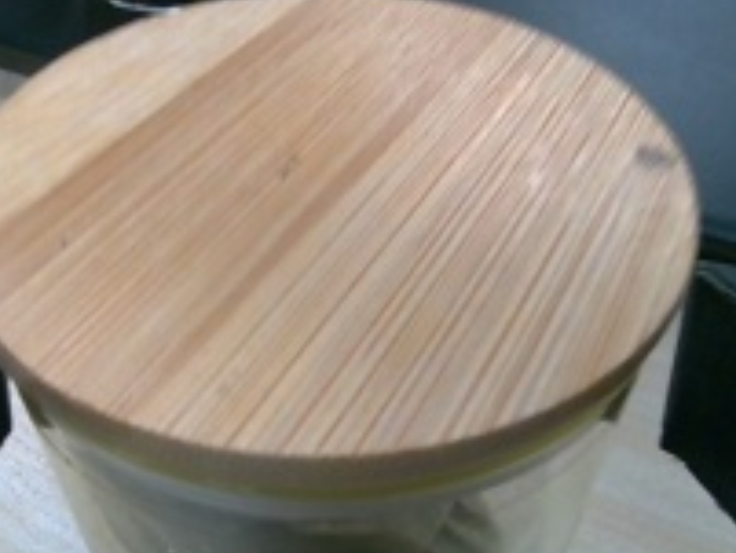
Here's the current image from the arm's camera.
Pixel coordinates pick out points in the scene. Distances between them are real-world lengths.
est. distance the spot at [5, 151] to the spot at [225, 331] = 3.4 centimeters.
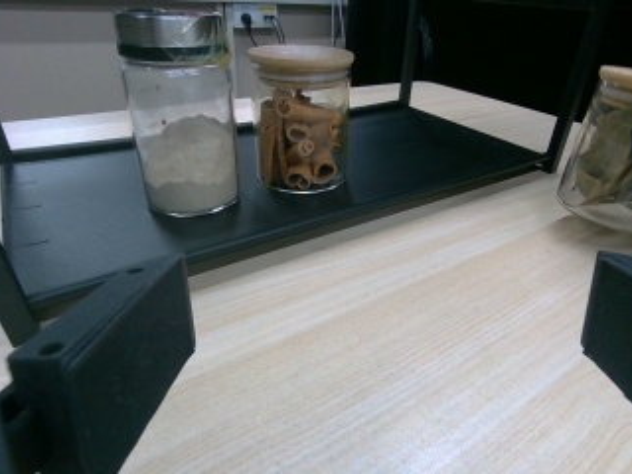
est. distance the spot at [261, 66] to the spot at [311, 111] = 4.4 centimeters.
